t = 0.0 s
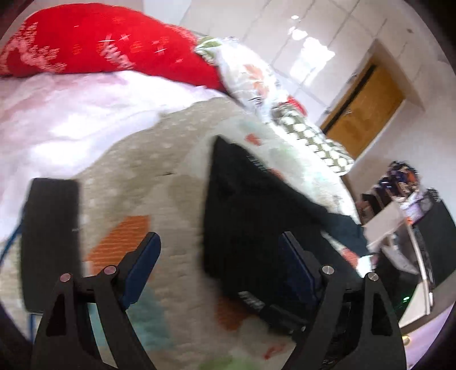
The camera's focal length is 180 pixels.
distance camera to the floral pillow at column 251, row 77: 55.4 cm
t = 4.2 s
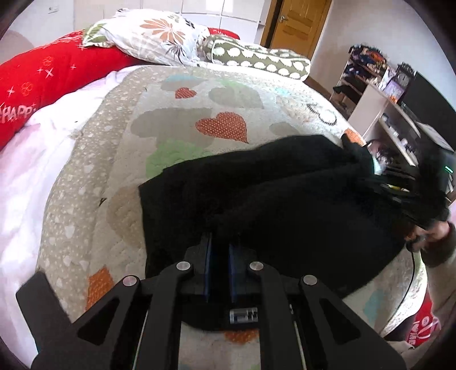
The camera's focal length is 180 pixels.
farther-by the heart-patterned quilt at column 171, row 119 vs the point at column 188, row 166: 8.4 cm
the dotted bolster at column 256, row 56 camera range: 48.6 cm
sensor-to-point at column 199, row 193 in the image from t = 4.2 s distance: 17.1 cm
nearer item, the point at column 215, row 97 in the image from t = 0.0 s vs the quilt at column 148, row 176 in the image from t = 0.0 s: the quilt at column 148, row 176 in the image from t = 0.0 s
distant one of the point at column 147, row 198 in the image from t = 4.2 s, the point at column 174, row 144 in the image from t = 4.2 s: the point at column 174, row 144 in the image from t = 4.2 s
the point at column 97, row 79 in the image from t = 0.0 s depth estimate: 36.0 cm
